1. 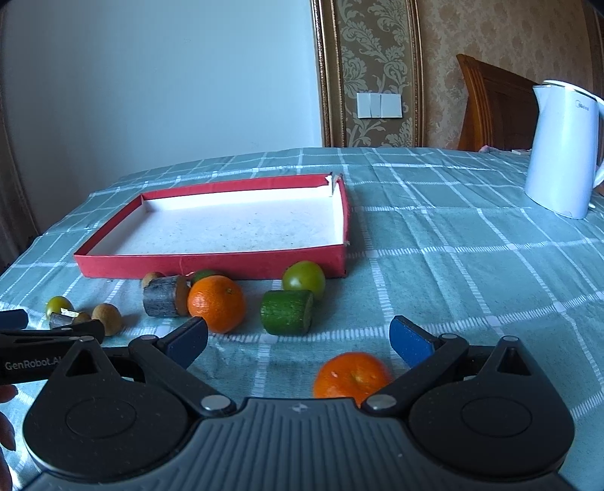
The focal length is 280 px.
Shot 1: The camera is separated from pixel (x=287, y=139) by 93.3 centimetres.
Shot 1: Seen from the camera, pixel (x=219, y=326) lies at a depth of 19.0 centimetres.
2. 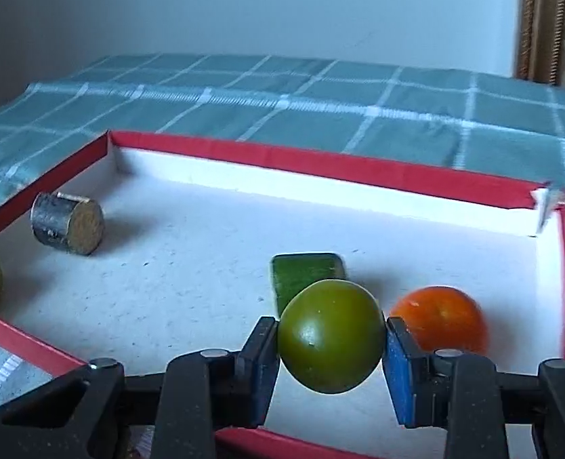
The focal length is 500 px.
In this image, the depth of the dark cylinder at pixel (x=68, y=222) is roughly 27.4 centimetres.
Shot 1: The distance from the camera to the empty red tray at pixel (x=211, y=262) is 24.5 centimetres.
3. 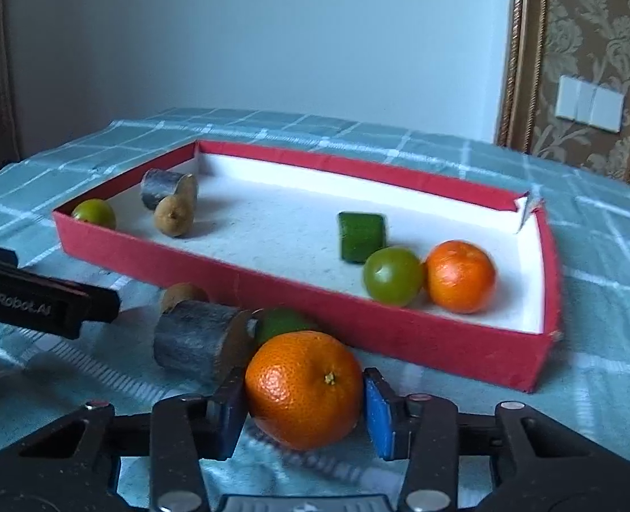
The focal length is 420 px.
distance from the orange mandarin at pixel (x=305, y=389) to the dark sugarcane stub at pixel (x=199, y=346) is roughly 6.2 centimetres
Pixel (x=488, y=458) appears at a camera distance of 13.5 centimetres.
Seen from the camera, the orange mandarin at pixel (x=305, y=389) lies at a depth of 12.2 centimetres.
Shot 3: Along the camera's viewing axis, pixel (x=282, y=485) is 13.8 centimetres out.
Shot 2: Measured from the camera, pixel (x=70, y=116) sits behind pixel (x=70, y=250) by 23.0 centimetres.
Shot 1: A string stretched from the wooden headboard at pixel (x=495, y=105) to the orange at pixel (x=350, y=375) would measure 128.2 centimetres.
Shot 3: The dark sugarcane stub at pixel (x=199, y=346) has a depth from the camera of 16.5 centimetres.
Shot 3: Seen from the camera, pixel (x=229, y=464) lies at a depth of 14.4 centimetres.
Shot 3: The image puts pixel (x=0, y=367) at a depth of 17.1 centimetres.
